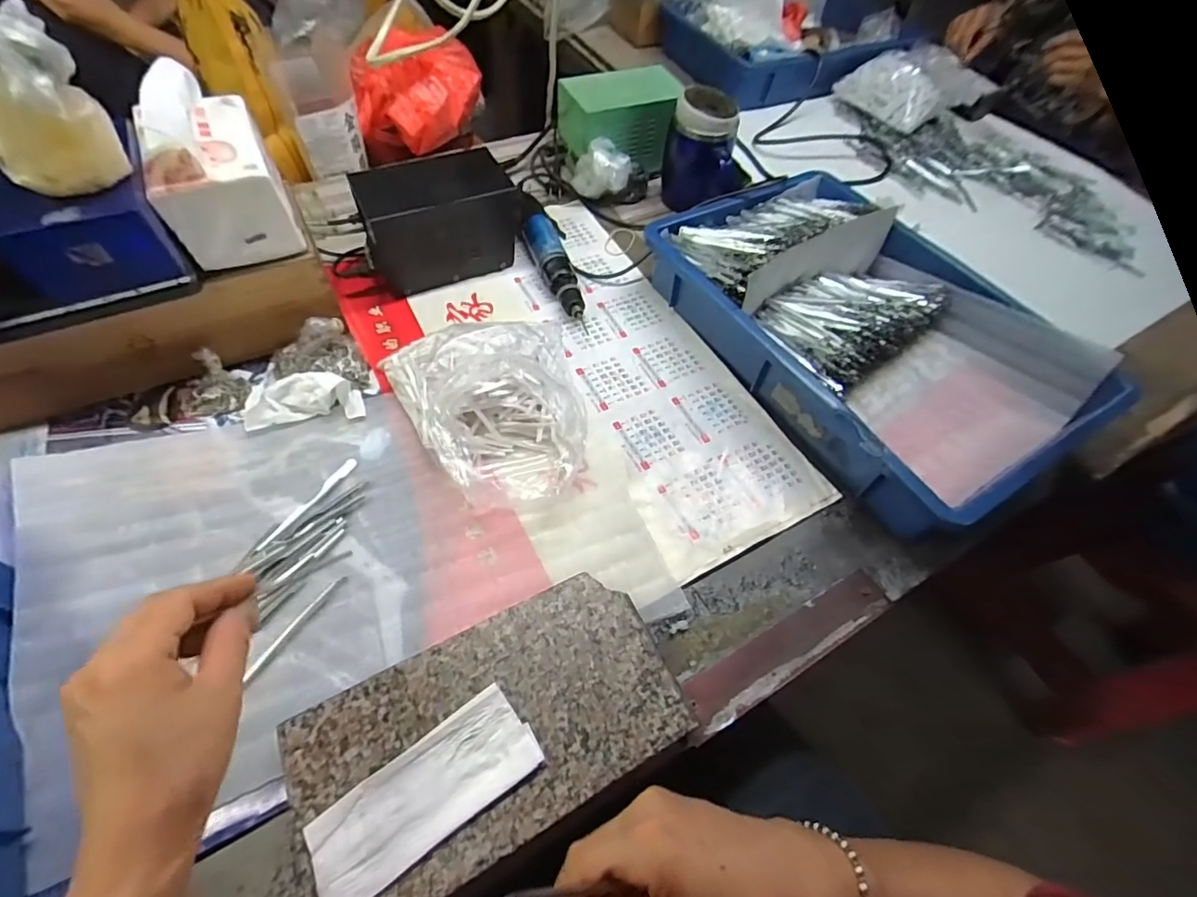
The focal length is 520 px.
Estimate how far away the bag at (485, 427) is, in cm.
47.6
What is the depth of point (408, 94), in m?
0.67
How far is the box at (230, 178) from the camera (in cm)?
44.7
